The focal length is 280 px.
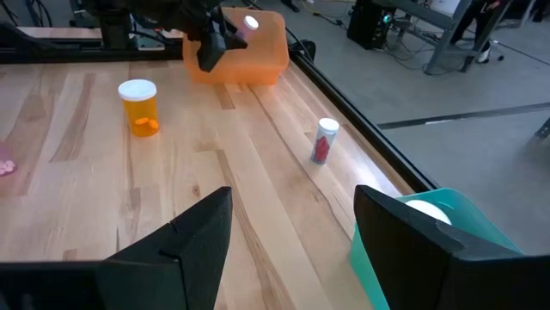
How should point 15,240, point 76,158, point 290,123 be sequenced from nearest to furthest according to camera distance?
point 15,240 < point 76,158 < point 290,123

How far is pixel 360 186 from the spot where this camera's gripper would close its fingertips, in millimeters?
23

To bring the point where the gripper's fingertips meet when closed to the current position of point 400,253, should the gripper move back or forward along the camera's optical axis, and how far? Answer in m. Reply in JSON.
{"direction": "back", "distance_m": 0.033}

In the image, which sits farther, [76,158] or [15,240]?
[76,158]

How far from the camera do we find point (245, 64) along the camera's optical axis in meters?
0.497

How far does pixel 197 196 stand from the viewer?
319 millimetres

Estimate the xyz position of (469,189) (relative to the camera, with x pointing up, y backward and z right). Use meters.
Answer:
(-0.220, -1.657, 1.175)

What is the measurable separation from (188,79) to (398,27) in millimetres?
3600

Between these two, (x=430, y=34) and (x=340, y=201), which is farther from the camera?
(x=430, y=34)

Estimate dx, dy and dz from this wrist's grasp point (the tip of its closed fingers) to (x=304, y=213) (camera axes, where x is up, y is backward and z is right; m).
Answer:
(-0.051, -0.212, 0.026)

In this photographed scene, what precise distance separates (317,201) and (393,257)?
260mm

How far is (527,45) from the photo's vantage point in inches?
150.67

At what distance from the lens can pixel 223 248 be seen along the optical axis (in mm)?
93

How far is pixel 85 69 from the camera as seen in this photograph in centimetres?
50.5

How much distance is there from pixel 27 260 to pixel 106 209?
0.072m

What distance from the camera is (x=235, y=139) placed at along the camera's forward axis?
0.407 meters

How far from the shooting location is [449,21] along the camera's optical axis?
2665 millimetres

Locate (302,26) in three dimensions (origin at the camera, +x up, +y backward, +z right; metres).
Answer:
(1.656, -3.677, 0.393)

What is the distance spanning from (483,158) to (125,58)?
2237mm

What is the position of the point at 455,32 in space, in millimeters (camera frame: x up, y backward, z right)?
(1198, -2773, 1823)

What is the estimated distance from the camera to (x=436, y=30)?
3.219 m

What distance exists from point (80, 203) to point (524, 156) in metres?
2.634

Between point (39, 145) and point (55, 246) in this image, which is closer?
point (55, 246)

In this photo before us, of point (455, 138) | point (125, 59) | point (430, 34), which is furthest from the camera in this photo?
point (430, 34)

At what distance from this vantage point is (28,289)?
3.5 centimetres

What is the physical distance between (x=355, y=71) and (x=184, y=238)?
9.668 feet

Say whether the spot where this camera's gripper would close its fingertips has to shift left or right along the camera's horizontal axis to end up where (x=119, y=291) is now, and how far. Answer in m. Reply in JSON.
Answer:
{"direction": "left", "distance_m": 0.033}
